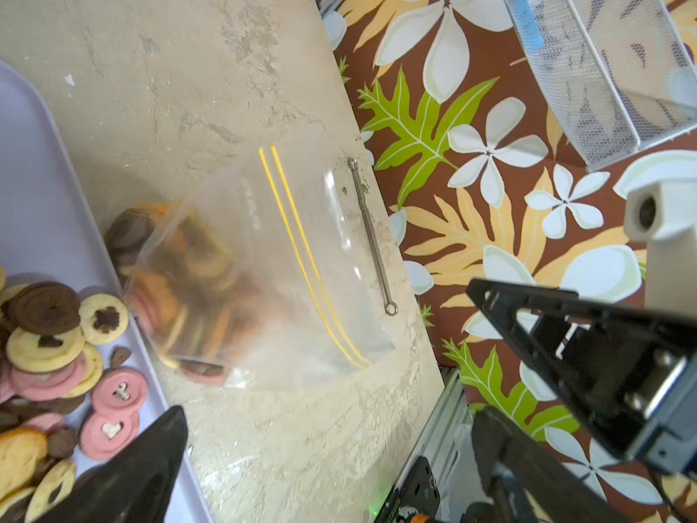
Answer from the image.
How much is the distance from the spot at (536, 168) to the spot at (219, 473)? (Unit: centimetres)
53.2 centimetres
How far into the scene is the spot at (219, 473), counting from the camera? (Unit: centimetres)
22.9 centimetres
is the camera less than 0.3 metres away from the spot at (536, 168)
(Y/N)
N
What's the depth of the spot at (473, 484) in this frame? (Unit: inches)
21.4 inches
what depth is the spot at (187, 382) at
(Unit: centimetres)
22.4 centimetres
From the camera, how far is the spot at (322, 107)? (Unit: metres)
0.455 metres
